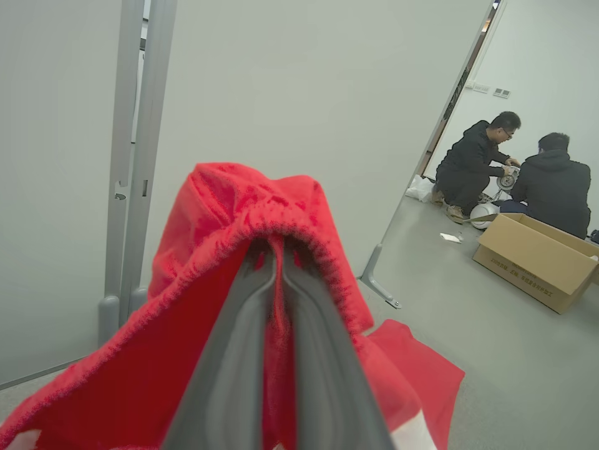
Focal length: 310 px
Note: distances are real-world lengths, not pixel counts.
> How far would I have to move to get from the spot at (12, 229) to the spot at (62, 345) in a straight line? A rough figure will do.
293 mm
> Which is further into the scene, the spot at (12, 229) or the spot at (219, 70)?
The spot at (219, 70)
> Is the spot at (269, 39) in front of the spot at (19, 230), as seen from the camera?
No
